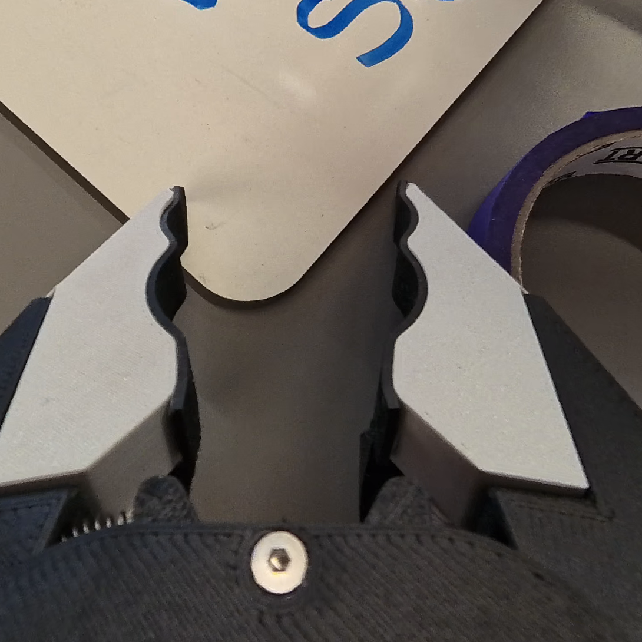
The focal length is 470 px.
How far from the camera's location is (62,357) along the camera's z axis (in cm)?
7.9

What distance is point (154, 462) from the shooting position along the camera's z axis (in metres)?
0.075

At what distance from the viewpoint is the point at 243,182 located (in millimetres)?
149

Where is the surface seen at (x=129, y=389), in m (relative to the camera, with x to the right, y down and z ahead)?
(-0.030, 0.010, 0.075)

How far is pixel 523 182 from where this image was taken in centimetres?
12.5

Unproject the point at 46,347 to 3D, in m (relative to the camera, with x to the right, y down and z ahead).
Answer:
(-0.047, 0.004, 0.080)

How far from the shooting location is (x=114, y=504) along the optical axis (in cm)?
7.1

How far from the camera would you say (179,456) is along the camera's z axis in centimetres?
8.2

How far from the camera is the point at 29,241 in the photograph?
14.9 cm

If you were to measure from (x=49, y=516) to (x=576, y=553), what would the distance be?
0.062 meters

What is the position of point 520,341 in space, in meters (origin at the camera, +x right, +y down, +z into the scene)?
(0.034, 0.002, 0.085)

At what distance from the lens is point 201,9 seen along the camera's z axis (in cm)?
15.5

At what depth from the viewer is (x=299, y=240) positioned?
148 mm
